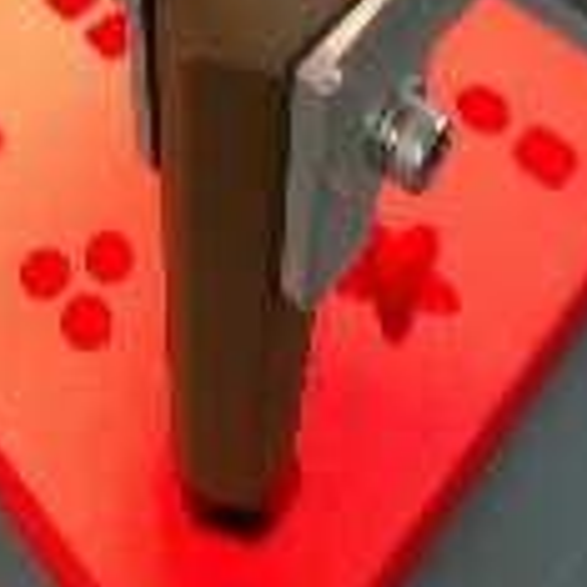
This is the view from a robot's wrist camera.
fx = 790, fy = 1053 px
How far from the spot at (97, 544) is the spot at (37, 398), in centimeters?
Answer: 3.8 cm.
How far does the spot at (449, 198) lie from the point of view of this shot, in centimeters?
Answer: 26.2 cm.
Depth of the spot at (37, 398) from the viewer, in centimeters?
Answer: 21.1 cm.
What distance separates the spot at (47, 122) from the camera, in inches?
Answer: 10.4 in.
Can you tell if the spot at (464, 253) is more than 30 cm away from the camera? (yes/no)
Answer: No.
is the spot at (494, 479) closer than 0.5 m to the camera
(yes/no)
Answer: Yes.
